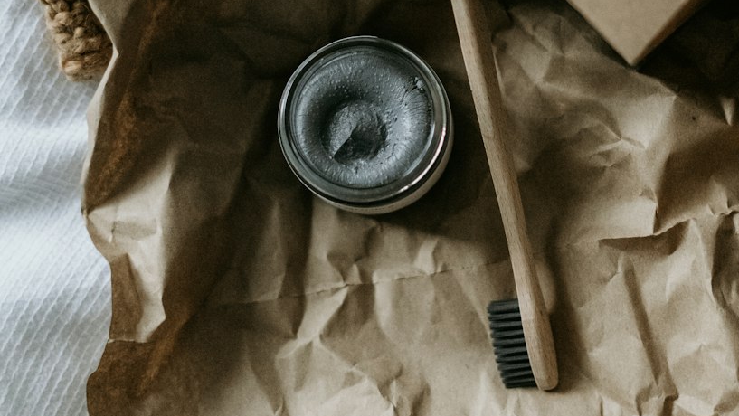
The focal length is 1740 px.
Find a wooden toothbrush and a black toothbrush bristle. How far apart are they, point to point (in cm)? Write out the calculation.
Wooden toothbrush: pixel (473, 35), depth ≈ 51.9 cm
Black toothbrush bristle: pixel (510, 343), depth ≈ 52.6 cm
Offset across the image ≈ 9.4 cm
Depth offset = 52.6 - 51.9 = 0.7 cm
Total distance = sqrt(offset across the image^2 + depth offset^2) = sqrt(9.4^2 + 0.7^2) = 9.4 cm
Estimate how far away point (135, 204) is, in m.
0.533
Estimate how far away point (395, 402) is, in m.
0.529
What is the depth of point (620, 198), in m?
0.536
